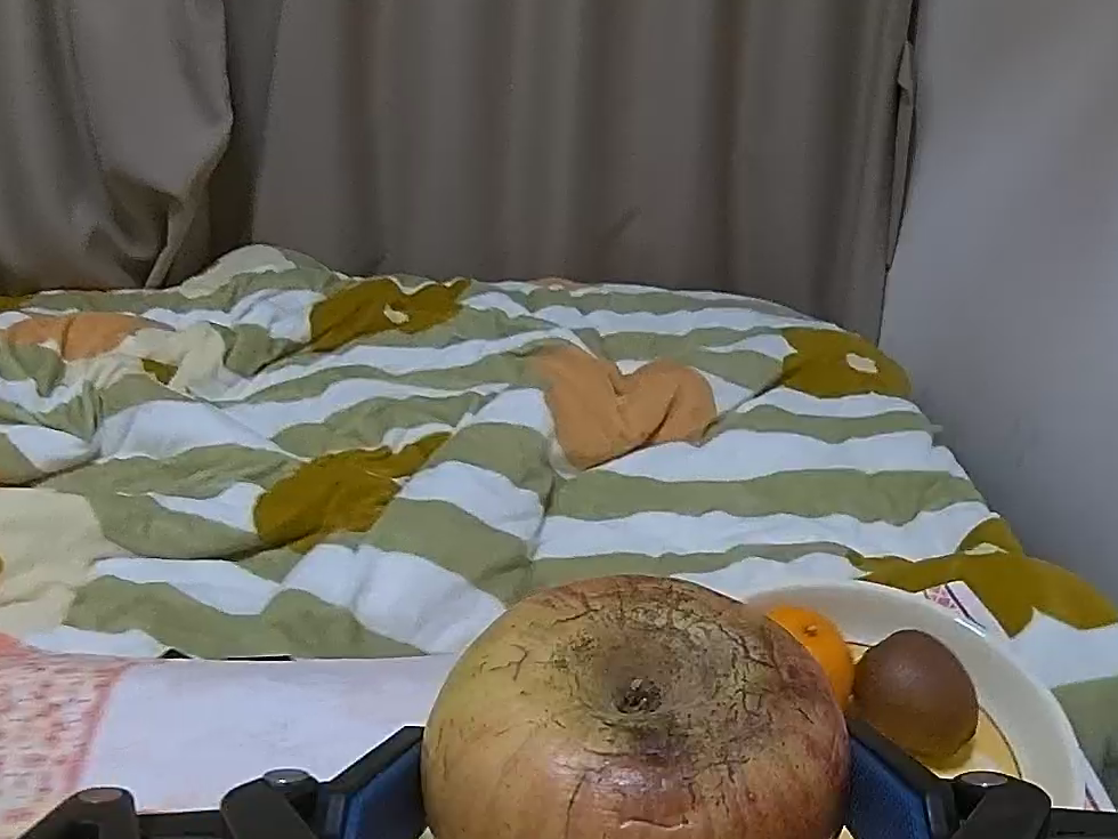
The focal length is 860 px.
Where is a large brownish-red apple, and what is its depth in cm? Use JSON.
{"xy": [636, 752], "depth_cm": 11.6}
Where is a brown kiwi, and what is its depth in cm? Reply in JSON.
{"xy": [914, 691], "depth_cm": 36.4}
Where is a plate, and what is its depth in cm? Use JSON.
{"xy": [1022, 711], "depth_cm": 38.1}
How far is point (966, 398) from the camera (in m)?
1.18
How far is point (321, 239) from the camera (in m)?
1.32
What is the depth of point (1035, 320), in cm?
100.4
